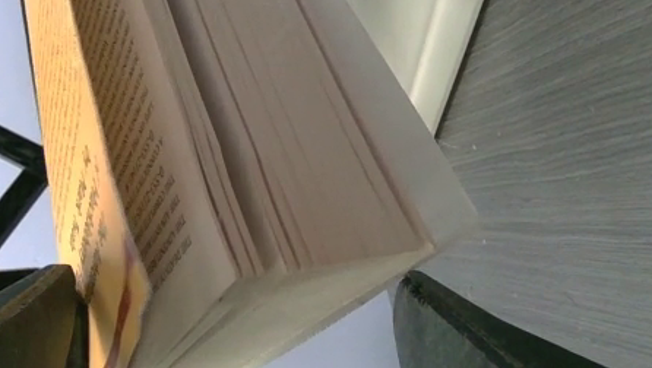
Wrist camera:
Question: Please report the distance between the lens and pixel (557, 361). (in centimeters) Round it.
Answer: 9cm or so.

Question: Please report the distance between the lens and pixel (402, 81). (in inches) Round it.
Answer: About 19in from the camera.

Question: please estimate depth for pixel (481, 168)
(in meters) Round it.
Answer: Roughly 0.46m.

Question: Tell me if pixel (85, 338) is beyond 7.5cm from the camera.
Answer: Yep.

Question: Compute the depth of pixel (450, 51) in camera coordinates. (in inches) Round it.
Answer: The depth is 17in.

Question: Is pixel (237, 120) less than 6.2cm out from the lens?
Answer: Nope.

